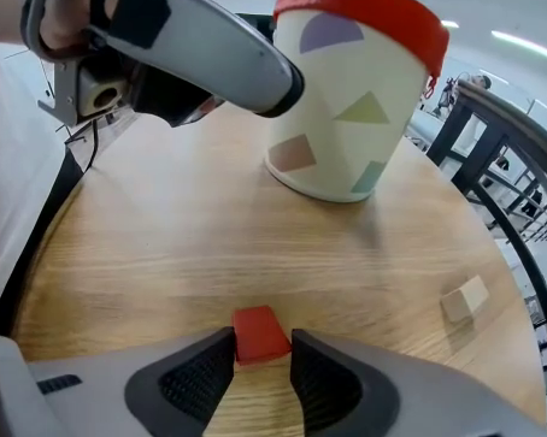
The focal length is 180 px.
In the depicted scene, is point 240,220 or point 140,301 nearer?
point 140,301

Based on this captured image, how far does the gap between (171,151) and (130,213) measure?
14.7 centimetres

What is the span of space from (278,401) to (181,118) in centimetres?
20.2

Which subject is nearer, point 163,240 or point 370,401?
point 370,401

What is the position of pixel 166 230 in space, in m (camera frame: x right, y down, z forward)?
(-0.111, 0.010, 0.173)

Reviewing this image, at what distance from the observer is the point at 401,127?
168mm

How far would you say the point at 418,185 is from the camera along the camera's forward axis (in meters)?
0.31

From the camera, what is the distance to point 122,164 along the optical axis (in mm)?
249

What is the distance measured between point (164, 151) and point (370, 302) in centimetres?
36.3

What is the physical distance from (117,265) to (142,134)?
320 mm

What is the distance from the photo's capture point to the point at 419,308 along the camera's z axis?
144mm

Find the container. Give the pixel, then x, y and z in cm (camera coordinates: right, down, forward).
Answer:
[348,98], at (6.7, -10.9, 14.6)

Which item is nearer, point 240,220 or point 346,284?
point 346,284

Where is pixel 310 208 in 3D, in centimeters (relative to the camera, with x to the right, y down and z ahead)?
(4.4, -1.2, 21.9)

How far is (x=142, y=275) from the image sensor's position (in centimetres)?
13.7

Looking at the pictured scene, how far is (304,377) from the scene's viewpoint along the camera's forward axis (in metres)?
0.08

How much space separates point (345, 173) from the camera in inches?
7.99

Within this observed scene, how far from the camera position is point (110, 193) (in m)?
0.20

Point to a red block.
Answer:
(260,334)
